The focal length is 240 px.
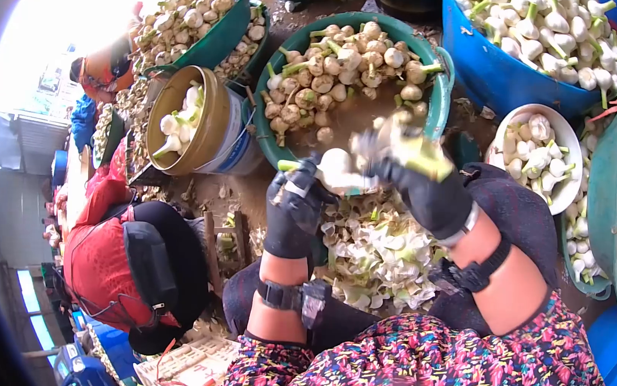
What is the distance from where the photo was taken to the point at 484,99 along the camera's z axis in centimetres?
49.4

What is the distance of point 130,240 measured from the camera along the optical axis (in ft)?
1.591

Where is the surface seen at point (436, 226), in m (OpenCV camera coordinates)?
(0.123, 0.034, 0.201)

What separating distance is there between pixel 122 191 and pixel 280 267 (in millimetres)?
837

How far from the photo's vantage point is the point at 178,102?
0.614 m

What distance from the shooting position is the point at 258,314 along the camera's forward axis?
287 millimetres

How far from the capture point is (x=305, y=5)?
0.816 m

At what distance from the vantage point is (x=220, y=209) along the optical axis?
0.916 metres

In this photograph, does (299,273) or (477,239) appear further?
(299,273)

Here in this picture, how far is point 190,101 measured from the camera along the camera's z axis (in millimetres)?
577

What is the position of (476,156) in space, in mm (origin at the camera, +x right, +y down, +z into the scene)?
(469, -100, 529)

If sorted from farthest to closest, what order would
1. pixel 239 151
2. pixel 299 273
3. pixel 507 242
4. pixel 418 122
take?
pixel 239 151, pixel 418 122, pixel 299 273, pixel 507 242

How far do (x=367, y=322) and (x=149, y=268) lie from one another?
55.0 cm

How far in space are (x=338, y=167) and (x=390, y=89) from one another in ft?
1.451

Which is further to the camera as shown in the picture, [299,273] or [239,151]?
[239,151]

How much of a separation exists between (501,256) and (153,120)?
0.870 m

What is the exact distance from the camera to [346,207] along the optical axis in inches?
27.49

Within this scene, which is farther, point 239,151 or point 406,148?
point 239,151

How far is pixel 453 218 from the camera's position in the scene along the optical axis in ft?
0.627

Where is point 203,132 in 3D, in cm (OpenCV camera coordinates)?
(-25.2, -13.9, 50.2)

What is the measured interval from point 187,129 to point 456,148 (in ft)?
2.550

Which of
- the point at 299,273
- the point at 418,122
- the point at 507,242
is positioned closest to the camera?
the point at 507,242

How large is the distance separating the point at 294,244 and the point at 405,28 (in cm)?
62.8
